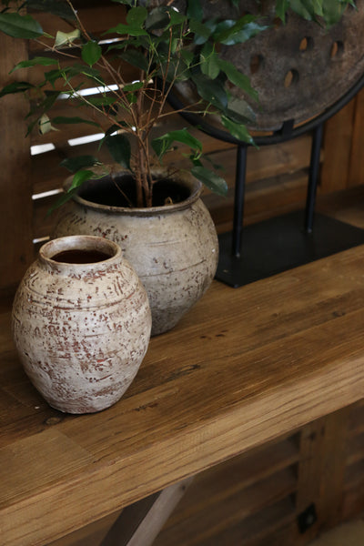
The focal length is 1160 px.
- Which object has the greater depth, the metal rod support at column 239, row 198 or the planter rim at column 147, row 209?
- The metal rod support is further.
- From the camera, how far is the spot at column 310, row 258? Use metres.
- I'd say 2.147 m.
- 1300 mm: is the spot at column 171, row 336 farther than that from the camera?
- yes
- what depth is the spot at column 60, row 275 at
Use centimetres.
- Its depth is about 158.5 cm.
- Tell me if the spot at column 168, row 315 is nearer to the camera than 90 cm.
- no
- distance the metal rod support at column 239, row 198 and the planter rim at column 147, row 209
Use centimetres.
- Around 40.4 cm, point to point.
